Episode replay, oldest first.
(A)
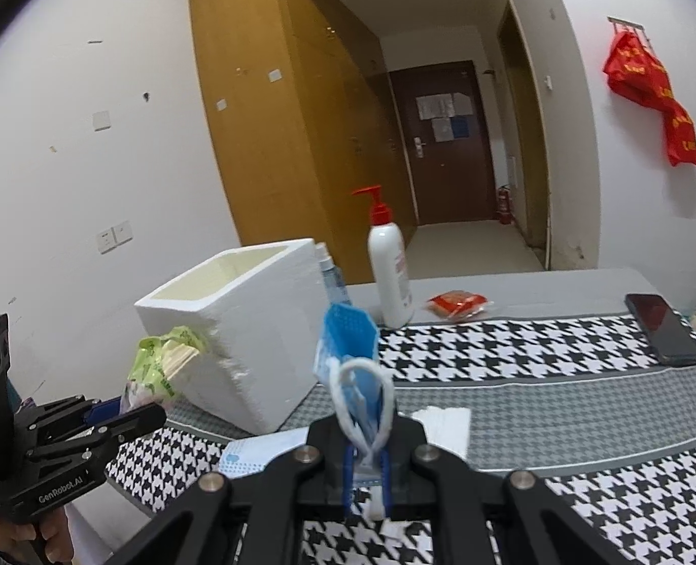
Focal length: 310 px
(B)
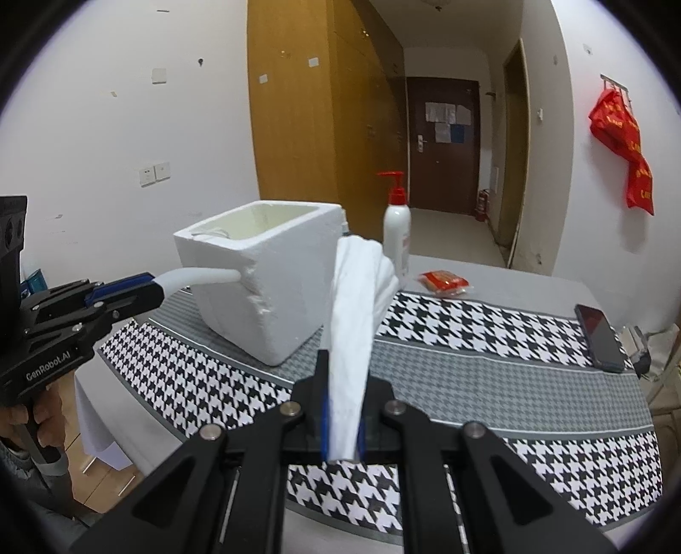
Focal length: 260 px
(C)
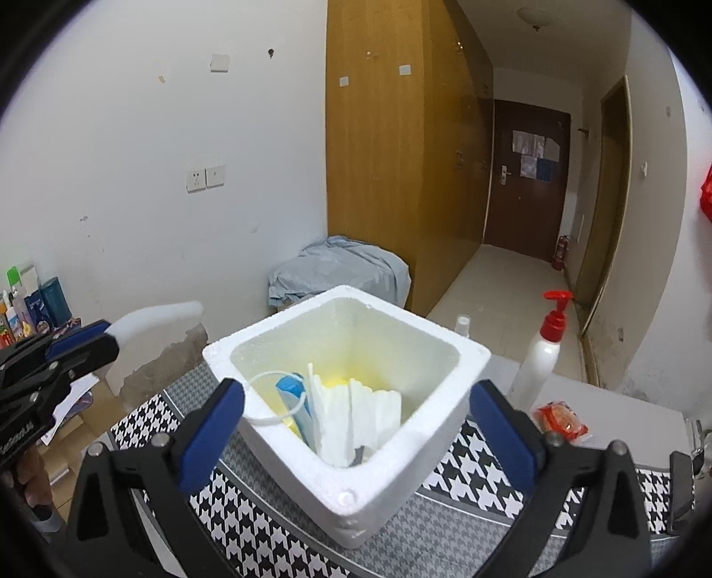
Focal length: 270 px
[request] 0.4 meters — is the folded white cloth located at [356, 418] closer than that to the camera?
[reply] Yes
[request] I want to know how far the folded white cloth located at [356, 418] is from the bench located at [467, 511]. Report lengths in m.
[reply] About 0.17 meters
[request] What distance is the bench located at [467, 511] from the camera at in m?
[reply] About 0.21 meters
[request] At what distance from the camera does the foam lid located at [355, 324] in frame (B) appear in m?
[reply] About 0.10 meters
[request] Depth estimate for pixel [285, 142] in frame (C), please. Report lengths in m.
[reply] About 1.15 meters
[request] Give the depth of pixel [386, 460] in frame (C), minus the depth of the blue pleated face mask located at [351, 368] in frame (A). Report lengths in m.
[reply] 0.04 meters
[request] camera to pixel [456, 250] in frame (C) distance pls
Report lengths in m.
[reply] About 2.16 meters
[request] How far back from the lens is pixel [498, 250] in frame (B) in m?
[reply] About 2.37 meters
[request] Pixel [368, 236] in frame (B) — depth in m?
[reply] About 2.16 meters
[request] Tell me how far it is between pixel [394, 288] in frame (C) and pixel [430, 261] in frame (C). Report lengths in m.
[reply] About 0.42 meters
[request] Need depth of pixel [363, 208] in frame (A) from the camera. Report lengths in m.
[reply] About 2.05 meters
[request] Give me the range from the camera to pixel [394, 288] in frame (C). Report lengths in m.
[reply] About 1.35 meters
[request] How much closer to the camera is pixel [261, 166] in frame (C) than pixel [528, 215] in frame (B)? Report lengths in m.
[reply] 0.37 meters
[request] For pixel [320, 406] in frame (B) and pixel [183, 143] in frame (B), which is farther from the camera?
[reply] Pixel [183, 143] in frame (B)
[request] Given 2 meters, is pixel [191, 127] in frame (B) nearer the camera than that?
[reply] Yes
